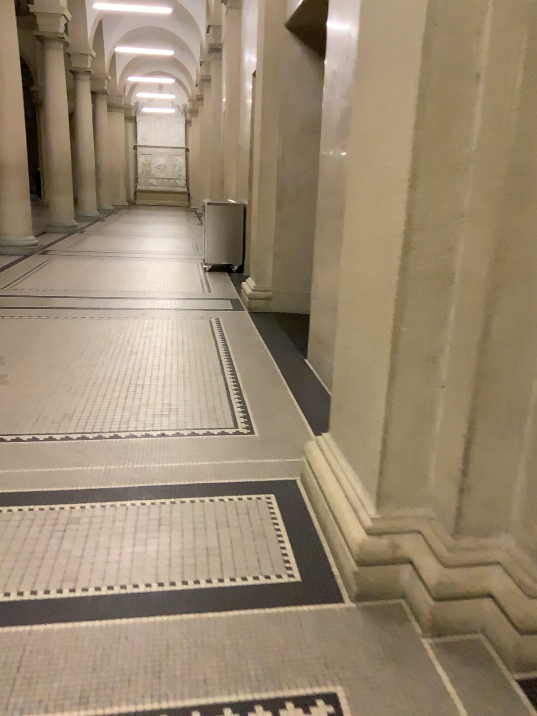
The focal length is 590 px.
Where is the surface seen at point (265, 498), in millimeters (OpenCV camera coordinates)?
(-7, 630, 2520)

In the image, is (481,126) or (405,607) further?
(405,607)

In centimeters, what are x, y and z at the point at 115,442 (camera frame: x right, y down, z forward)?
(-77, 47, 300)

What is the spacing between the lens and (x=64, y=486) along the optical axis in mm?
2541

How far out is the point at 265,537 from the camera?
2236 mm

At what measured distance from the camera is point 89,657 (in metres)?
1.64

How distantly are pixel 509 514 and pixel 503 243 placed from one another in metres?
0.81

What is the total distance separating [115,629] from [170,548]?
0.42m

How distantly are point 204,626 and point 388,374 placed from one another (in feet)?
3.10

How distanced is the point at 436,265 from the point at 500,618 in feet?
3.37

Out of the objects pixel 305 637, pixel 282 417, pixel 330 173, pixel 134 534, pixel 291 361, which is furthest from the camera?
pixel 291 361

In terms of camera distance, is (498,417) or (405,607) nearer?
(498,417)

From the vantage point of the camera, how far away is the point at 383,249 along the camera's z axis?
2014 mm

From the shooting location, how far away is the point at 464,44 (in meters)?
1.57

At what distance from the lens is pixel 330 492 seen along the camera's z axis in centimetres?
231

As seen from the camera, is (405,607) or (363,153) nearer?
(405,607)

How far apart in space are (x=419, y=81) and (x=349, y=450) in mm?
1263

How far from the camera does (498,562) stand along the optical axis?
176 cm

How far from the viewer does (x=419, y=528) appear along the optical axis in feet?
6.25

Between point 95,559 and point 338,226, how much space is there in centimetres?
268

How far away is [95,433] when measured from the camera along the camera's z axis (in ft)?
10.1

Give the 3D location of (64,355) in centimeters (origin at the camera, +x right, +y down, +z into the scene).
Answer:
(-151, 4, 438)

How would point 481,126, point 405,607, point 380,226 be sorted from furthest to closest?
point 380,226, point 405,607, point 481,126
